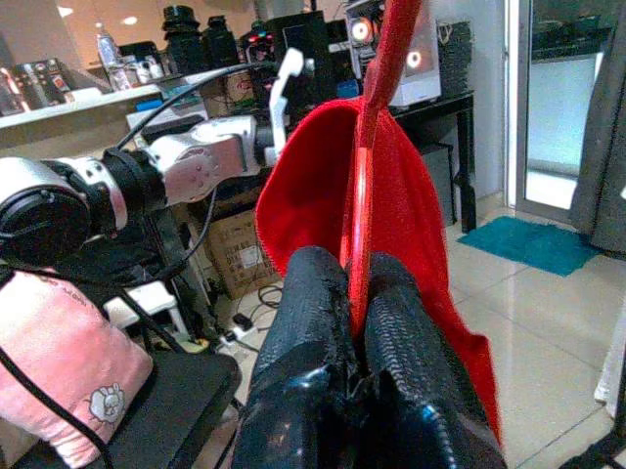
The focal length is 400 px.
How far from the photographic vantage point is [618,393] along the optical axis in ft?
2.90

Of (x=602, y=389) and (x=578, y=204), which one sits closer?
(x=602, y=389)

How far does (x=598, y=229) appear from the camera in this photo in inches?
55.12

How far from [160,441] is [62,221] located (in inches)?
26.20

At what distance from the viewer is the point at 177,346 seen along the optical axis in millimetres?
1021

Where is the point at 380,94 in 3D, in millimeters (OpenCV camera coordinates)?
(13, -25, 73)

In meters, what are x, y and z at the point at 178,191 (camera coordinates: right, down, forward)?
(-0.128, -0.037, 0.383)

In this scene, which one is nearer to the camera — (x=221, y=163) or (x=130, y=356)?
(x=221, y=163)

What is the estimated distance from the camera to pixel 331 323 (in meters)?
0.06

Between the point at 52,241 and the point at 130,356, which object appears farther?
the point at 130,356

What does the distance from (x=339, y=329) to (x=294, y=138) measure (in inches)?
4.08

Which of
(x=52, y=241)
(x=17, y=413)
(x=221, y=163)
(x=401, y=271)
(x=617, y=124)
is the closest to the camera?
(x=401, y=271)

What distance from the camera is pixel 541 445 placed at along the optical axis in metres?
0.94

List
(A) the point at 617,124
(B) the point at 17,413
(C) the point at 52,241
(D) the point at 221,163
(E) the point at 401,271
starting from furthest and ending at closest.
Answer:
(A) the point at 617,124
(B) the point at 17,413
(D) the point at 221,163
(C) the point at 52,241
(E) the point at 401,271

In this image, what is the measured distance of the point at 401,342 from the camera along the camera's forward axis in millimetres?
61

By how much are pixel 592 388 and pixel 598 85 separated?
3.178 feet

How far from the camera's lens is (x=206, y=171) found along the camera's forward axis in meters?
0.40

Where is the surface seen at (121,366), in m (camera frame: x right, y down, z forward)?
(-0.405, 0.295, 0.845)

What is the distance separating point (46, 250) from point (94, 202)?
0.170 feet

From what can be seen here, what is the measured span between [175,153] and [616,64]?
1455 millimetres

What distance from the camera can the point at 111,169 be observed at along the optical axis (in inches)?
13.47

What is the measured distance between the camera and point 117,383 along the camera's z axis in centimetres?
82.7

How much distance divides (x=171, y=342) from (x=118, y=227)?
0.75m
